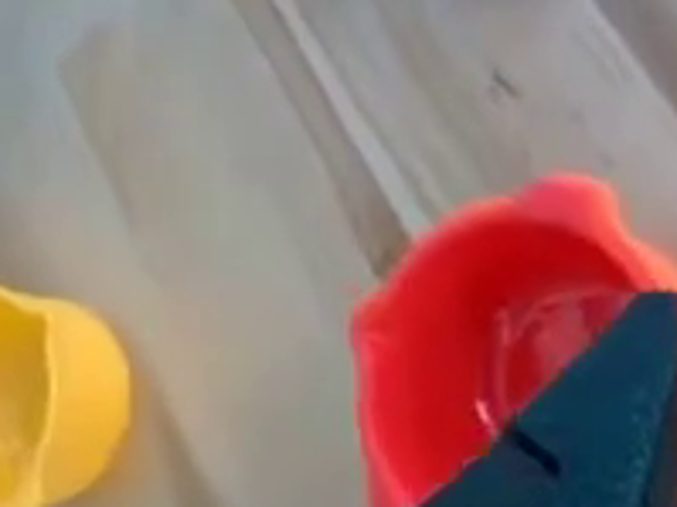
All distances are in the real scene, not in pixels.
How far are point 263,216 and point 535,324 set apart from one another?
0.114 m

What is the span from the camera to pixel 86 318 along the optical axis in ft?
1.300

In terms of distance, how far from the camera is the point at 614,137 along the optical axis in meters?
0.305

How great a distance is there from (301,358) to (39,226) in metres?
0.126

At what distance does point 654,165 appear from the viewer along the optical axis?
297 mm

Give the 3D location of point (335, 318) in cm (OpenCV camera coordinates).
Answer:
(0.1, 2.0, 35.5)

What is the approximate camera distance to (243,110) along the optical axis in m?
0.386

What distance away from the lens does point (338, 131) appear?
1.188ft

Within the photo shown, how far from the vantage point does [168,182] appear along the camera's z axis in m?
0.402

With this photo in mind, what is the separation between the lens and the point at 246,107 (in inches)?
15.18

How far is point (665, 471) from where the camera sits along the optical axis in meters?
0.075

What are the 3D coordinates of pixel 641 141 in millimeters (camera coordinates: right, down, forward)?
(84, -31, 299)

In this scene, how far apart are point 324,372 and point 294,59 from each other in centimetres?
10.3

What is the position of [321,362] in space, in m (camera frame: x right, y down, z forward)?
(-0.003, 0.033, 0.356)

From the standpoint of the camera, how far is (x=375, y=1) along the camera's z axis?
359 mm

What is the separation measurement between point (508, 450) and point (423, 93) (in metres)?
0.280

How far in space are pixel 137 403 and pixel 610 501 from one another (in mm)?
344
